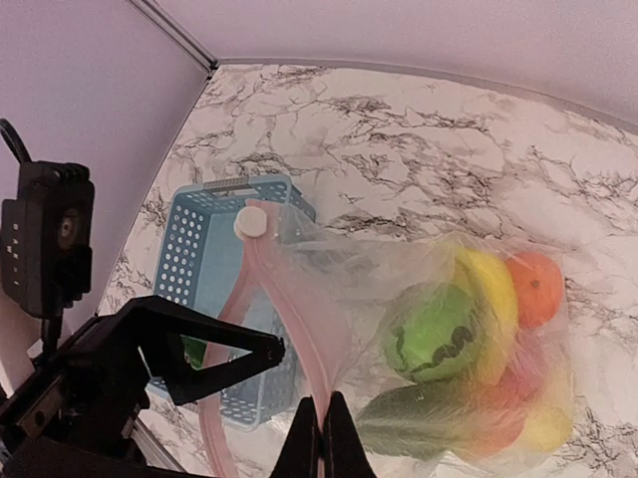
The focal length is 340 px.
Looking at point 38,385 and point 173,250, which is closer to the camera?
point 38,385

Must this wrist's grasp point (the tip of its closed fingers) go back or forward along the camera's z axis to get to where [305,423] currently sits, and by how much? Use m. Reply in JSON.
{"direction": "back", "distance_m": 0.017}

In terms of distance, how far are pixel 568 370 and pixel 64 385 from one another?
40.8 cm

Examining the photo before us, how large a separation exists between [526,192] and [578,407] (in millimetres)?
249

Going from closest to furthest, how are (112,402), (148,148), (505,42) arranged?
(112,402)
(505,42)
(148,148)

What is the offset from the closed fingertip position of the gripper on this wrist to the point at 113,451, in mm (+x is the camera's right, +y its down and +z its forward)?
(-93, 48, 26)

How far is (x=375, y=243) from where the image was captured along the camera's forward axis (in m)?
0.408

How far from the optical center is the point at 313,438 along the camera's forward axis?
71mm

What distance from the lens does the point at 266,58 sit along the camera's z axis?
0.624 metres

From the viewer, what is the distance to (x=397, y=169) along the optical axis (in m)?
0.427

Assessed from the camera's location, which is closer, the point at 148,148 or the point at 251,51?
the point at 251,51

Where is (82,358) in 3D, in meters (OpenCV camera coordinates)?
(-0.097, 0.053, 0.118)

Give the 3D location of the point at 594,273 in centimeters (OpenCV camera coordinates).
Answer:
(30.8, 4.1, 28.3)

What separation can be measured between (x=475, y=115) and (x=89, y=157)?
2.281 feet

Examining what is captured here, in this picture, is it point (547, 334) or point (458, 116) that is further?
point (458, 116)

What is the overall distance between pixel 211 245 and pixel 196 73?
0.470 metres

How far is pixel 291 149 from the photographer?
51.5 centimetres

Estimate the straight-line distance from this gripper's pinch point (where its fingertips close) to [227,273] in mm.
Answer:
422

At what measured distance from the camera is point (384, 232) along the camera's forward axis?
412 millimetres

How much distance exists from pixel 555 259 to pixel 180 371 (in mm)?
370

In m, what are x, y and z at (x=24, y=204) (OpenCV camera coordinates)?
(-0.093, -0.010, 0.084)

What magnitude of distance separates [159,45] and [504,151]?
70.6 centimetres

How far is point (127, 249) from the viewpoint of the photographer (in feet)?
2.118

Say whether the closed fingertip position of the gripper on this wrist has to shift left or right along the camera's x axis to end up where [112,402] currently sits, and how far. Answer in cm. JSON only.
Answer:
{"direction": "left", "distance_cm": 9.4}

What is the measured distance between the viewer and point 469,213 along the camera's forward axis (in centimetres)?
37.0

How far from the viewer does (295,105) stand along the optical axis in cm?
54.1

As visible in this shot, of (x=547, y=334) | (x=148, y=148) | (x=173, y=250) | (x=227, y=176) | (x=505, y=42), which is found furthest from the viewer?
(x=148, y=148)
